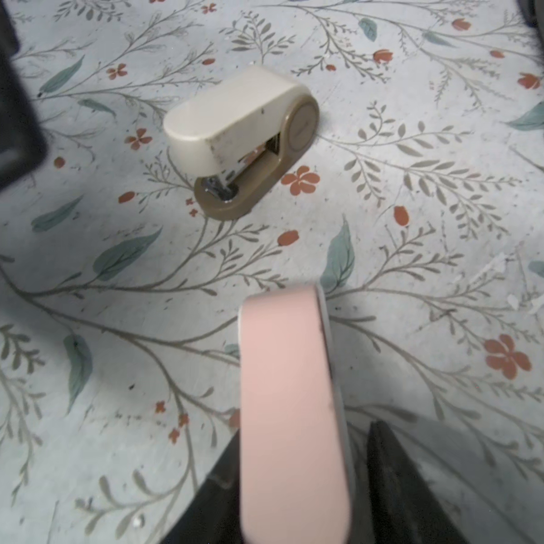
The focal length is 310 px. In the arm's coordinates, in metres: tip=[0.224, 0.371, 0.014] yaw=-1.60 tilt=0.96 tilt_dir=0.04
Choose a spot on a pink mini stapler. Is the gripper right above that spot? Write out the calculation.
Pink mini stapler: at (292, 399)
Where the gripper would land: (310, 438)
Offset right in the image ≈ -0.002 m
Offset up in the image ≈ 0.007 m
Image right, in the arm's axes = (cos(yaw), sin(yaw)) = (cos(-1.60), sin(-1.60)) = (-0.029, -1.000)
Image up, in the arm's axes = (-sin(yaw), cos(yaw)) = (1.000, -0.029)
Move = offset right · image right + offset up · image up = -0.002 · (-0.029, -1.000) + 0.007 · (1.000, -0.029) = (0.007, 0.002) m
Target = tip + move = (0.224, 0.371) + (0.007, 0.002) = (0.231, 0.373) m
Distance to move = √(0.007² + 0.002²) = 0.007 m
Lined up (within 0.02 m)? 0.007 < 0.02, so yes
